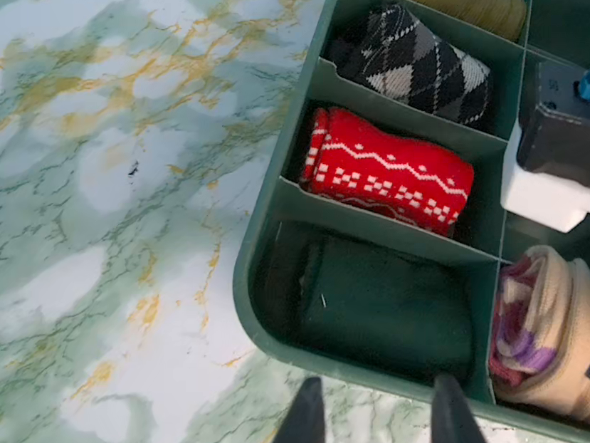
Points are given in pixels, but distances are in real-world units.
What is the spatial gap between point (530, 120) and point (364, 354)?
12.8cm

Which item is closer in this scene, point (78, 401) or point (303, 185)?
point (303, 185)

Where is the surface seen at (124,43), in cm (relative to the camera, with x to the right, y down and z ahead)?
(-10.3, -10.3, 29.8)

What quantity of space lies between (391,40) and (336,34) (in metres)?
0.04

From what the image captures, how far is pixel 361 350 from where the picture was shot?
227 mm

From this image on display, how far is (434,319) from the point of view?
230 mm

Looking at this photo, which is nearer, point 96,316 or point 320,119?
point 320,119

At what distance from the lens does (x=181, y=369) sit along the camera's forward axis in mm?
272

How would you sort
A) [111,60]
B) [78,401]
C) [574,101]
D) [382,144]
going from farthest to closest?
[111,60] → [78,401] → [382,144] → [574,101]

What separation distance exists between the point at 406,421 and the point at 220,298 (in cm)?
11.9

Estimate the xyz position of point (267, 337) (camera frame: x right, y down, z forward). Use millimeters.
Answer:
(-8, 39, 195)

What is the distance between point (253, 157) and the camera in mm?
294

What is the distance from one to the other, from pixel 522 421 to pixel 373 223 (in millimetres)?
99

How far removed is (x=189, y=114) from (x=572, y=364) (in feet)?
0.78

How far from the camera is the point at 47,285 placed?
272 millimetres

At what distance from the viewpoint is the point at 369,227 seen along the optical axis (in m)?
0.24

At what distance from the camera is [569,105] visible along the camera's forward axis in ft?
0.45

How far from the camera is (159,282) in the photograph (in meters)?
0.28

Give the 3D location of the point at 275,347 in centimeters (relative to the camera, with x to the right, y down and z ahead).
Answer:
(-0.6, 4.2, 19.5)

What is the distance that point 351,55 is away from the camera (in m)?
0.24

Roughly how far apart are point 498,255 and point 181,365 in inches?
6.62

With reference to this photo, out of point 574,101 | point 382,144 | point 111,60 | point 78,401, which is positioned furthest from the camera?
point 111,60

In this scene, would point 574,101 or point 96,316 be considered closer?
point 574,101
